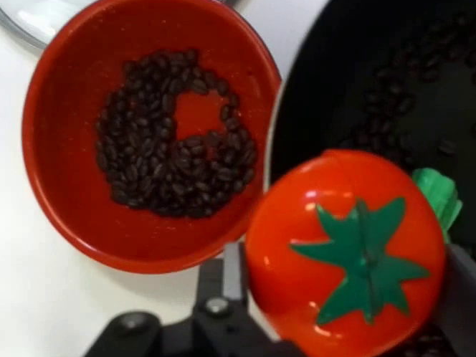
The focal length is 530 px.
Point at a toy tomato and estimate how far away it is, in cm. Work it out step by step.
Position in the image: (343, 234)
Edge pixels: (247, 232), (441, 281)
Span in the image = sqrt((441 - 247)^2 + (281 - 232)^2) = 200 px
True span ≈ 5.6 cm
Depth = focal length * true span / span in the image = 530 * 5.6 / 200 = 14.8 cm
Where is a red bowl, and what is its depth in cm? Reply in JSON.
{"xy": [149, 18], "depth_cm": 31.3}
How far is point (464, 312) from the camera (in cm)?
14.2
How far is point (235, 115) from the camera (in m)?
0.33
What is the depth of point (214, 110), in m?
0.34
